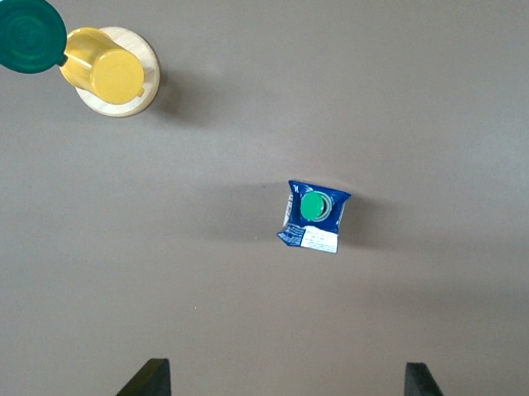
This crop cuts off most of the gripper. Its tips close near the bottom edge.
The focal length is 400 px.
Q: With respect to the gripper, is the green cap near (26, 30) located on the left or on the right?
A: left
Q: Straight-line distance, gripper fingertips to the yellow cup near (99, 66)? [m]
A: 0.446 m
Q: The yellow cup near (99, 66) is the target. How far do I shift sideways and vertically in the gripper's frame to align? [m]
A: 0.234 m left, 0.228 m up
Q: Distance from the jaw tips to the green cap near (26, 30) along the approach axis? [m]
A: 0.191 m
